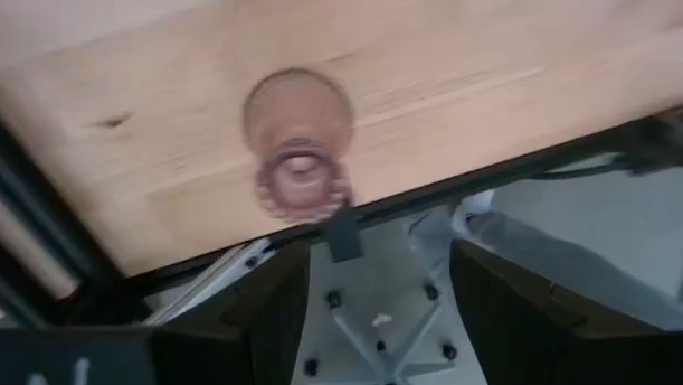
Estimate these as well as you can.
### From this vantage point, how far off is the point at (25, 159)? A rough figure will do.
22 centimeters

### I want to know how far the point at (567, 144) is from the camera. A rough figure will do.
27 centimeters

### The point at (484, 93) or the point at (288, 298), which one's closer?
the point at (288, 298)

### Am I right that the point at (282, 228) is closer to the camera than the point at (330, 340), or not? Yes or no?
yes

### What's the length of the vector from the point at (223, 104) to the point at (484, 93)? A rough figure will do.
17 centimeters

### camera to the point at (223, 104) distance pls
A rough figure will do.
23 centimeters

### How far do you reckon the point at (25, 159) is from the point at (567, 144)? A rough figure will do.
37 centimeters

